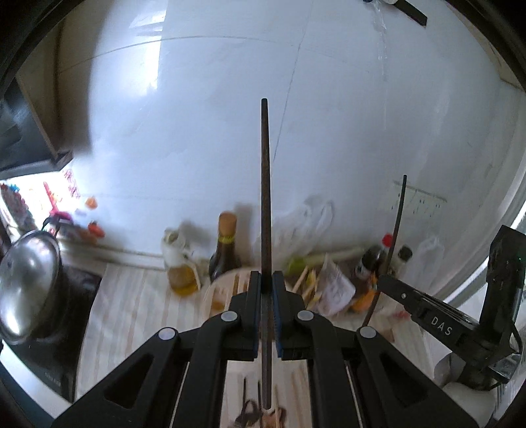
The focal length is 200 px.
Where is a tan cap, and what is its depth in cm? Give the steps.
Position in the image: (227, 219)
Endpoints: (227, 211), (227, 236)
Span in the image = 236 − 211 = 25 px
Real span ≈ 4.3 cm
Depth = focal length × real span / span in the image = 200 × 4.3 / 25 = 34.4 cm
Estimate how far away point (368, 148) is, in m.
0.31
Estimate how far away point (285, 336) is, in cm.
7.3
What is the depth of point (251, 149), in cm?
30.7
